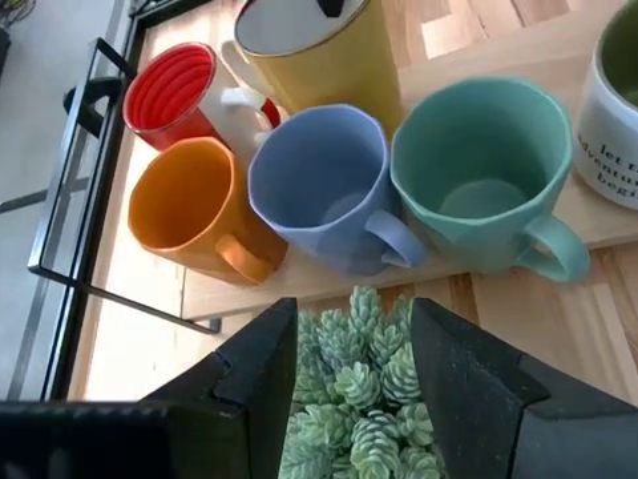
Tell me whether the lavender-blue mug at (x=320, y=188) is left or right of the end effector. left
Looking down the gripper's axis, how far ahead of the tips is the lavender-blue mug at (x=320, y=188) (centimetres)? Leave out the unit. 20.9
